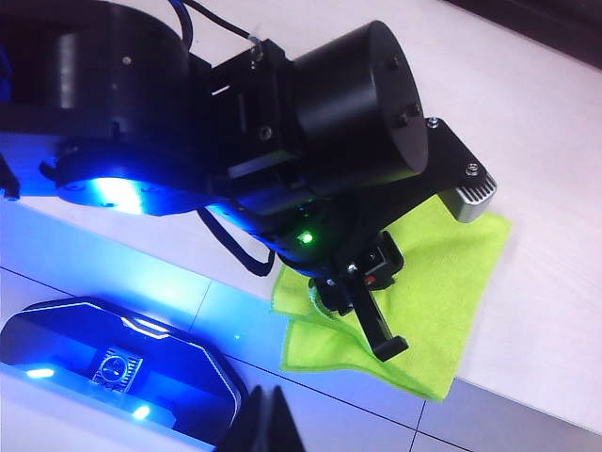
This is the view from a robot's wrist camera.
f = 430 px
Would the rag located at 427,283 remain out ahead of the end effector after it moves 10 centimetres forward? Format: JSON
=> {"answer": true}
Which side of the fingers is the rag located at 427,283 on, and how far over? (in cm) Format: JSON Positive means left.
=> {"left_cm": -10.1}
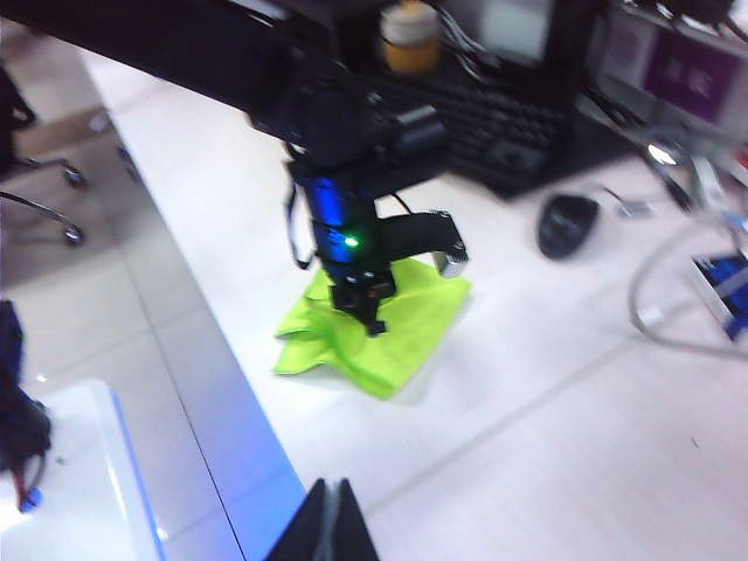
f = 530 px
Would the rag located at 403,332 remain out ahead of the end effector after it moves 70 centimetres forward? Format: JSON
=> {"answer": false}
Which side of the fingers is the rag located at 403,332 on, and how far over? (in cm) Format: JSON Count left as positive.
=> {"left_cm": -2.4}
